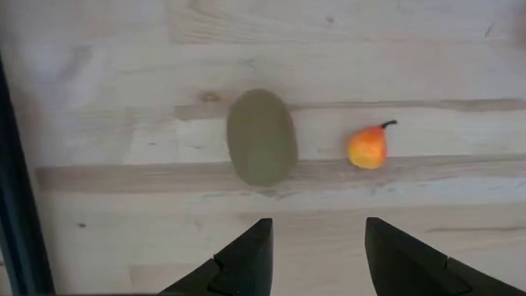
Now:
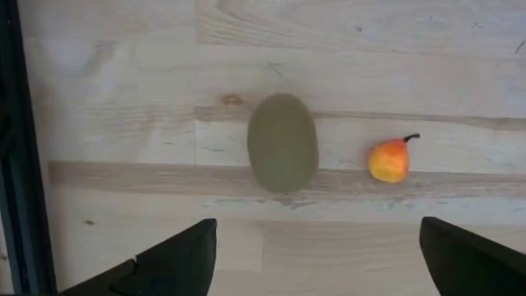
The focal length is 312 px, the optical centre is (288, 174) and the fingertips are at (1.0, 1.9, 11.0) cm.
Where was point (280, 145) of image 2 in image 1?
[257, 140]
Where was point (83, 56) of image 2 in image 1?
[60, 62]
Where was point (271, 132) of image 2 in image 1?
[247, 128]
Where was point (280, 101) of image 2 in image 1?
[256, 97]
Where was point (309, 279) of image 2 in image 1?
[298, 266]
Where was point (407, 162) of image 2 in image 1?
[385, 149]
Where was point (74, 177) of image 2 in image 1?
[62, 181]
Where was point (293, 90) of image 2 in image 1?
[268, 85]
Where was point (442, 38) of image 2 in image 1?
[412, 25]
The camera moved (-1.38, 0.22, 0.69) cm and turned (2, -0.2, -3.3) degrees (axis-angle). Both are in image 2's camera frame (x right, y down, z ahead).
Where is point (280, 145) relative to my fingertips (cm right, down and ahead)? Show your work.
Match in image 1: (257, 140)
Lens distortion: small
Without the rotation = (257, 140) rotated by (-2, 0.2, 3.3) degrees = (260, 149)
Disparity in x = 260 − 280 = -20 px
Pixels from centre = 260 − 288 = -28 px
Depth = (focal length × move right − pixels from centre × move ahead) / disparity = (312 × (-1.38) − (-28) × 0.69) / (-20) = (-430.56 − (-19.32)) / (-20) = -411.24 / (-20) = 20.6 cm
Right of the camera = (x − centre x) × depth / focal length = (280 − 288) × 20.6 / 312 = -0.5 cm
Down from the camera = (y − centre y) × depth / focal length = (145 − 174) × 20.6 / 312 = -1.9 cm
From the fingertips = (right, down, depth) − fingertips = (-0.5, -1.9, 20.6) − (1.0, 1.9, 11.0) = (-1.5, -3.8, 9.6) cm
Is that point where the fingertips would close? no
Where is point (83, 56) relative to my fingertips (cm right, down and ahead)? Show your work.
Match in image 1: (60, 62)
Lens distortion: small
Without the rotation = (60, 62) rotated by (-2, 0.2, 3.3) degrees = (71, 62)
Disparity in x = 71 − 83 = -12 px
Pixels from centre = 71 − 288 = -217 px
Depth = (focal length × move right − pixels from centre × move ahead) / disparity = (312 × (-1.38) − (-217) × 0.69) / (-12) = (-430.56 − (-149.73)) / (-12) = -280.83 / (-12) = 23.4 cm
Right of the camera ≈ -15.6 cm
Down from the camera ≈ -9.0 cm
From the fingertips = (right, down, depth) − fingertips = (-15.6, -9.0, 23.4) − (1.0, 1.9, 11.0) = (-16.6, -10.9, 12.4) cm
Is that point where the fingertips would close? no
